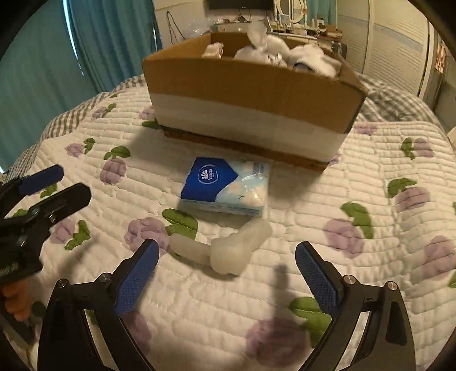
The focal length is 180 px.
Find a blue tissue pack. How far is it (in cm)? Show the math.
Position in the image: (217, 184)
Endpoints: (185, 181), (267, 190)
Apparent size = √((267 - 185)² + (190 - 181)²) = 82 px
True size ≈ 7.1 cm
Distance = focal length · true size / apparent size = 180 · 7.1 / 82 = 15.6 cm
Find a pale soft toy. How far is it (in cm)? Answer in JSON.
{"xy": [214, 50], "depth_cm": 18.6}
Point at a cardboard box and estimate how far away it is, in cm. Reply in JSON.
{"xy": [285, 112], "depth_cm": 13.3}
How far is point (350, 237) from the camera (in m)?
0.132
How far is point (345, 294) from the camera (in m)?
0.055
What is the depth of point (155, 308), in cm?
10.3
